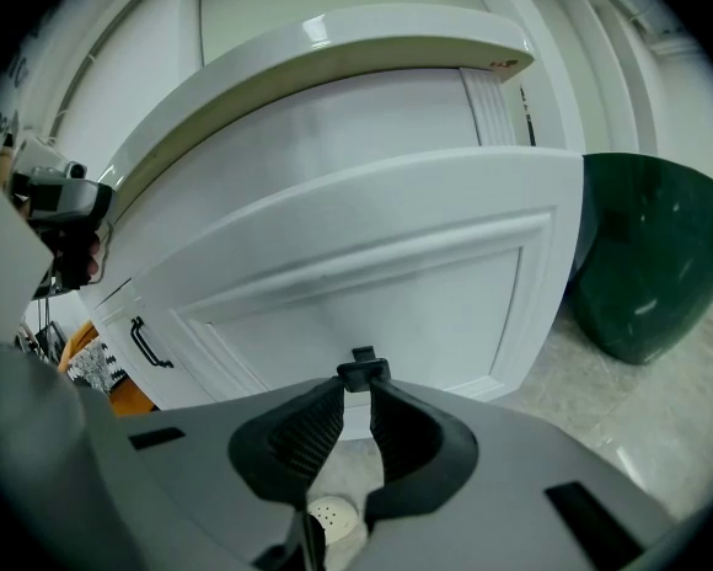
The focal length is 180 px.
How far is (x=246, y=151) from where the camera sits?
131mm

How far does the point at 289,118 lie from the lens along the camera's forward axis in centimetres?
11.9

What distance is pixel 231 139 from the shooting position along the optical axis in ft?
0.407

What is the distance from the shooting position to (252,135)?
0.124m

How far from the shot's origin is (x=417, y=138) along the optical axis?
0.426 feet

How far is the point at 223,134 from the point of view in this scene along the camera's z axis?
0.120 meters

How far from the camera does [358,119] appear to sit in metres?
0.122

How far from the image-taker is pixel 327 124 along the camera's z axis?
0.121 metres

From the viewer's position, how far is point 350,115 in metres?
0.117
